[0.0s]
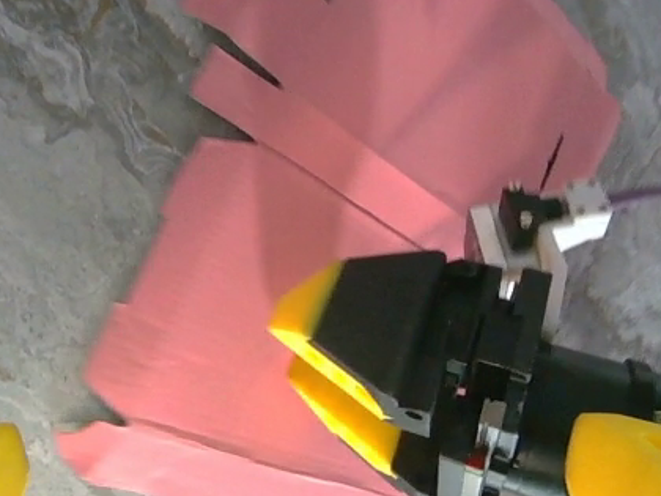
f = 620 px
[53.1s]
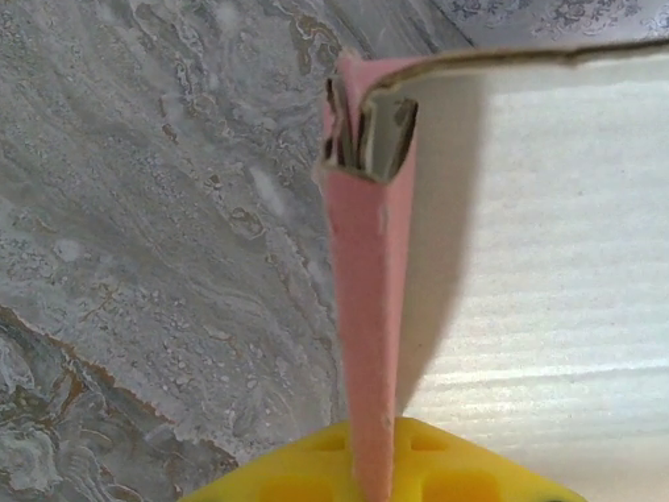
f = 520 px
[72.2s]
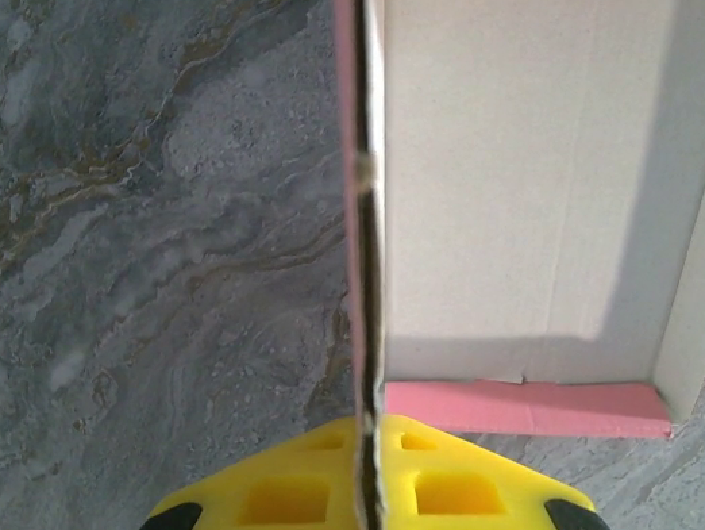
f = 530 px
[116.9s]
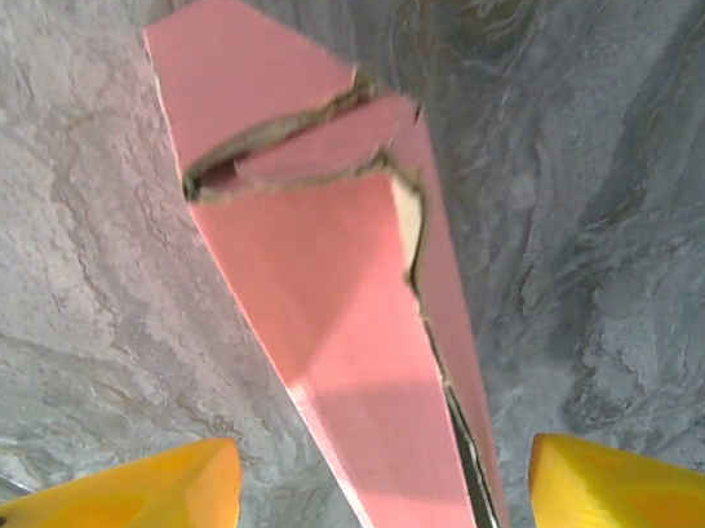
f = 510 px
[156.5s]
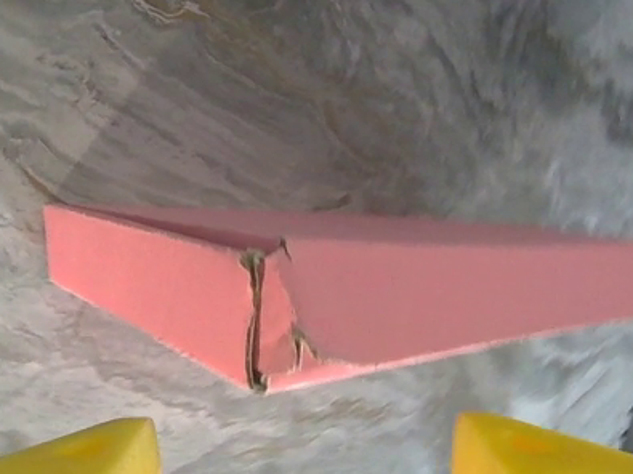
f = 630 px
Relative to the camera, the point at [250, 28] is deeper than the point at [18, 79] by 5.0 cm.
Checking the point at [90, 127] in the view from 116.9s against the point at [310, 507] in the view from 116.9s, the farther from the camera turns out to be the point at [310, 507] in the view from 116.9s.
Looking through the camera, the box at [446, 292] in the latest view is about 16.1 cm away.
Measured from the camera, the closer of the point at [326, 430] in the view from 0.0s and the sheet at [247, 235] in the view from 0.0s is the sheet at [247, 235] in the view from 0.0s.
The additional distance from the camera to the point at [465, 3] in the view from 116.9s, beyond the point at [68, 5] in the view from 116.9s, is 4.5 cm.
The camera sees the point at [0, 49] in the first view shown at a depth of 20.3 cm.
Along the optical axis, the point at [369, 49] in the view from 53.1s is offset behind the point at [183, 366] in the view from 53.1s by 12.6 cm.
